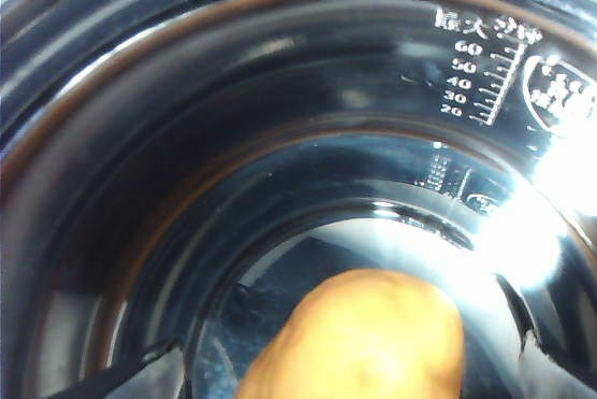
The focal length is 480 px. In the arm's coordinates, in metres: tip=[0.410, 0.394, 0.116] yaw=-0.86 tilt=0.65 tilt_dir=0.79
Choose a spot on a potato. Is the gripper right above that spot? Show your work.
Potato: at (351, 392)
Going straight down, the gripper lands at: (351, 350)
Error right in the picture ~ 0.001 m
Error up in the picture ~ -0.011 m
Picture right, in the arm's axes = (cos(yaw), sin(yaw)) = (cos(-0.86), sin(-0.86)) = (0.652, -0.758)
Picture up, in the arm's axes = (-sin(yaw), cos(yaw)) = (0.758, 0.652)
Move = error right * picture right + error up * picture up = 0.001 * (0.652, -0.758) + (-0.011) * (0.758, 0.652) = (-0.008, -0.008) m
New position = tip + move = (0.410, 0.394) + (-0.008, -0.008) = (0.402, 0.386) m
Length of the move = sqrt((-0.008)**2 + (-0.008)**2) = 0.011 m
Lined up (within 0.02 m)? 0.011 < 0.02, so yes
